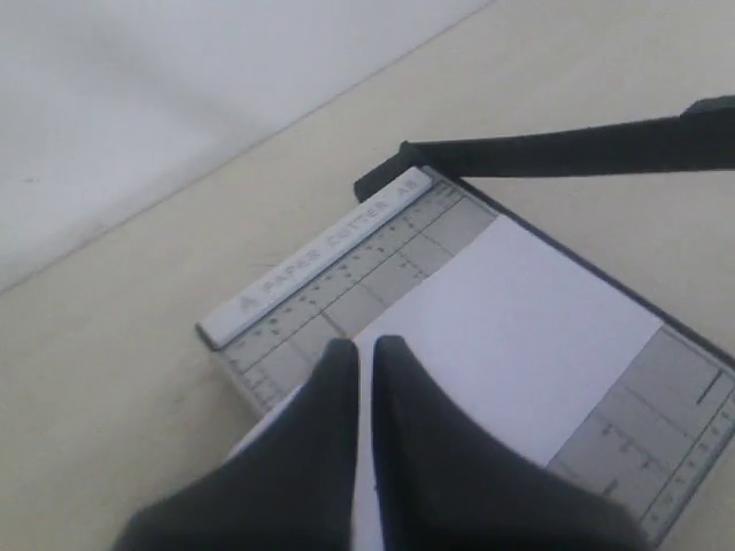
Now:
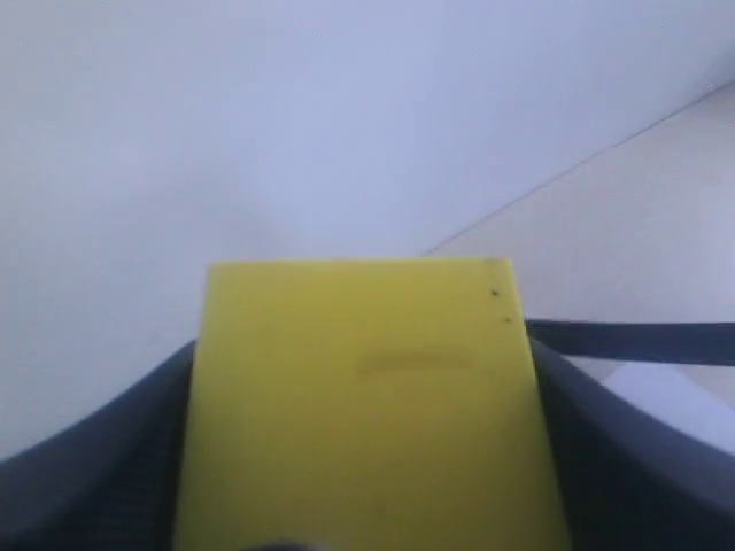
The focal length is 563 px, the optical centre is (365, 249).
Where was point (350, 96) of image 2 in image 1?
out of view
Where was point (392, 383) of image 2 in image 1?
moved
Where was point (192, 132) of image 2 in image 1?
out of view
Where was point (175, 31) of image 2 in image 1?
out of view
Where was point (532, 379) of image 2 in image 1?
moved
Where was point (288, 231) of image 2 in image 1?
[173, 42]
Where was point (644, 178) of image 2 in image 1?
out of view
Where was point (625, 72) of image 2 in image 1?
out of view
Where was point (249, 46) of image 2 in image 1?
out of view
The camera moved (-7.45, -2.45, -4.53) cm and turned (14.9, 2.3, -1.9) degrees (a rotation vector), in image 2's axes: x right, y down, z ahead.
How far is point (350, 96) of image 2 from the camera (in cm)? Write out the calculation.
In image 1: out of view, so can't triangulate
Depth by eye ~ 38.3 cm
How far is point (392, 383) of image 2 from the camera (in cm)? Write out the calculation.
In image 1: it moved, so can't triangulate
Depth by eye ~ 9.4 cm
